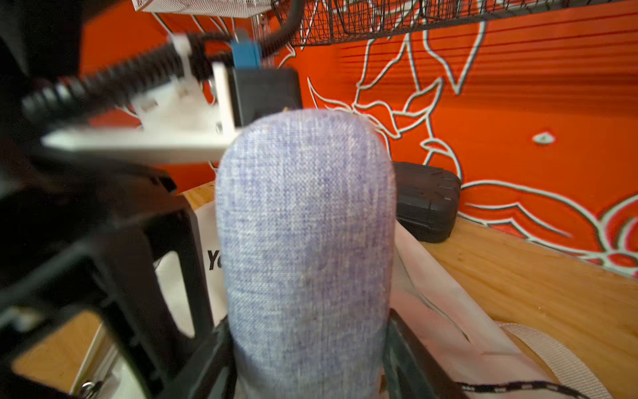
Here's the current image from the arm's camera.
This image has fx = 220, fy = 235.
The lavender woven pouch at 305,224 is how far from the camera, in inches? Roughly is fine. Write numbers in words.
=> Three inches
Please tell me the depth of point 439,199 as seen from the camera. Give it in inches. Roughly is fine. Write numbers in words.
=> Thirteen inches
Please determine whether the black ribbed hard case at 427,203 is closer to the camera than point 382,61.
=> Yes
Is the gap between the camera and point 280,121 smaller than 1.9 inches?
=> No
